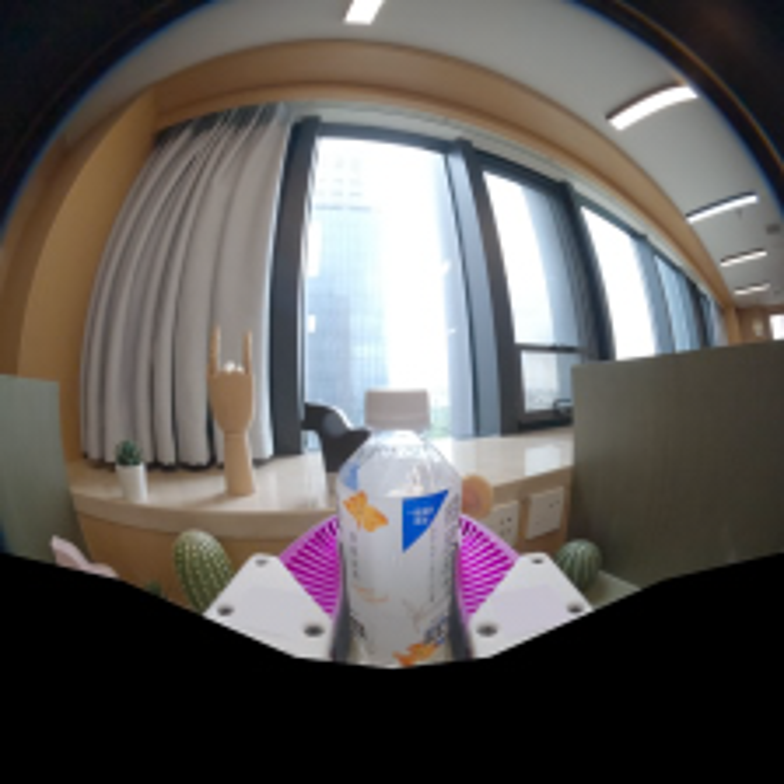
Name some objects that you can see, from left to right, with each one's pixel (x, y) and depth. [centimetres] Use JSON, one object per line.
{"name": "green cactus plush", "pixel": [204, 568], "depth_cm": 27.4}
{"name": "wooden hand model", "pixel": [229, 390], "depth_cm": 45.1}
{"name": "white power outlet", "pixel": [502, 519], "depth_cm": 45.7}
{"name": "white power outlet", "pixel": [544, 512], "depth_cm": 48.3}
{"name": "green cactus plush", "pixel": [579, 558], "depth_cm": 36.9}

